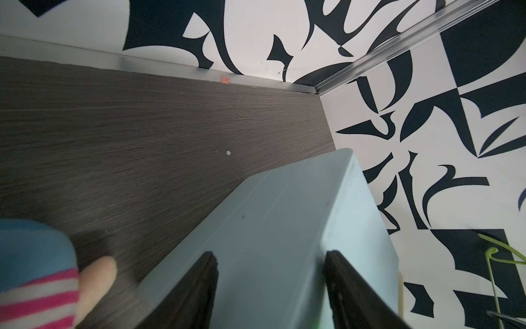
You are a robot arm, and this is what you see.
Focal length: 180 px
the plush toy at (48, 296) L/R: Left
